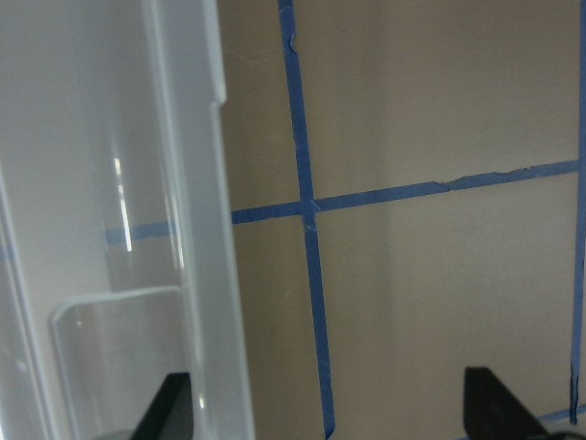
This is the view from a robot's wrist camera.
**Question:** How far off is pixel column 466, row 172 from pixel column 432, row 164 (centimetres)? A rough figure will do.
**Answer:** 3

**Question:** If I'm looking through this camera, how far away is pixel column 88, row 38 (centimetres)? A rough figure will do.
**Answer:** 28

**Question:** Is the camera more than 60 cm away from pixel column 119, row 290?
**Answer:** no

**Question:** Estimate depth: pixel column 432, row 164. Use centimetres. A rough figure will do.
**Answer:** 34

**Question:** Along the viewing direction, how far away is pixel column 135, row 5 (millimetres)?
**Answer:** 278

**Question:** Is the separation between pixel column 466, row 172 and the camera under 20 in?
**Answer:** yes

